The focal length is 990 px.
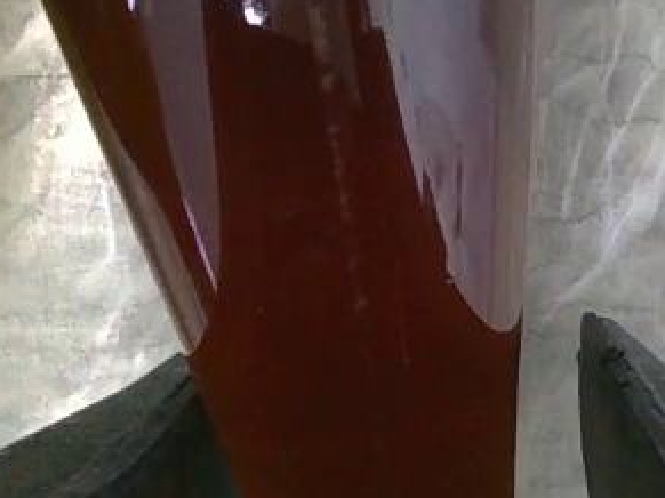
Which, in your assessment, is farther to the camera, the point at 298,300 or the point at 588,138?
the point at 588,138

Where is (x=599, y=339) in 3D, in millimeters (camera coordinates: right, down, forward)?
(35, 12, 127)

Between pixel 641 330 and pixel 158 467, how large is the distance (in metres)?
0.091

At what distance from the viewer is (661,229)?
0.512ft

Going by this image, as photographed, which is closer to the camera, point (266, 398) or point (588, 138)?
point (266, 398)

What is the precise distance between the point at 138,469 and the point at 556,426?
0.088 m

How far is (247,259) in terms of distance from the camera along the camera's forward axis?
99 millimetres

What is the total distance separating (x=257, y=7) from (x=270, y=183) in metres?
0.017

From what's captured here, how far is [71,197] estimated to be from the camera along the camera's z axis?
15.3cm

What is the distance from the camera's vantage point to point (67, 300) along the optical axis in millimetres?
155

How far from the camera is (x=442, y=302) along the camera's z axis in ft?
0.334

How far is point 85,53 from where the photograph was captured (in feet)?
0.322

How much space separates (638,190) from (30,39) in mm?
95

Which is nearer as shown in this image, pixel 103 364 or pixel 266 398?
pixel 266 398

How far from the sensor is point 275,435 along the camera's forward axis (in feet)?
0.342

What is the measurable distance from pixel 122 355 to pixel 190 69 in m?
0.073

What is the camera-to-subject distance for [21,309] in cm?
15.5

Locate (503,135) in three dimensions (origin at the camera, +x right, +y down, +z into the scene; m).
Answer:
(0.019, -0.012, 0.104)

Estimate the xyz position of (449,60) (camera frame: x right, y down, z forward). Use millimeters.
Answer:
(12, -19, 97)

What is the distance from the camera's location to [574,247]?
15.6 cm

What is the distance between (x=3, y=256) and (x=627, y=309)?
0.097 m
